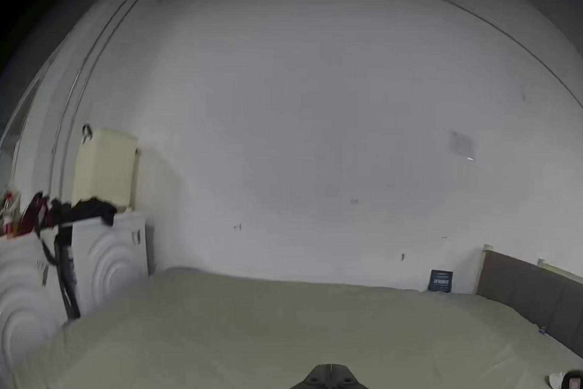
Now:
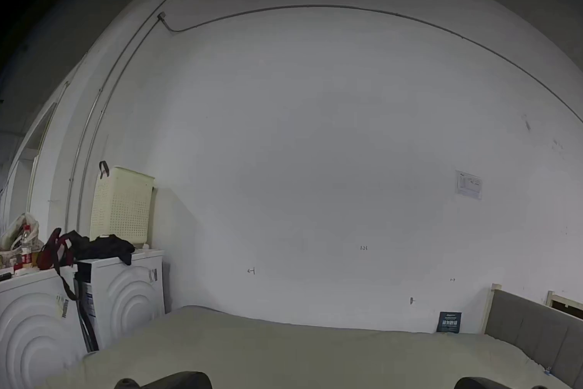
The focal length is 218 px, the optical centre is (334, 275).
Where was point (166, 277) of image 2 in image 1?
[150, 239]
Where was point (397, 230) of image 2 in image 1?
[388, 185]
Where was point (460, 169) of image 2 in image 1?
[453, 129]
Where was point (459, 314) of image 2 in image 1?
[450, 274]
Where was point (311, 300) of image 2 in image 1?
[299, 255]
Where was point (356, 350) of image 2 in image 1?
[348, 303]
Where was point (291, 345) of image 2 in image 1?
[280, 298]
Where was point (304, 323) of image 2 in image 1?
[293, 279]
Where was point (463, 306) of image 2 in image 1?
[454, 265]
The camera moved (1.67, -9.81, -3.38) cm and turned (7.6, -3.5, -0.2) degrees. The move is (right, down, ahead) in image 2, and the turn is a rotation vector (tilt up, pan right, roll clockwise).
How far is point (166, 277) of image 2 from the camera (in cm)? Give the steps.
In image 1: (150, 239)
Lens distortion: too large to triangulate
Depth ≈ 124.5 cm
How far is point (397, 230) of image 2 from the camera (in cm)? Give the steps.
In image 1: (388, 185)
Lens distortion: too large to triangulate
Depth ≈ 124.8 cm
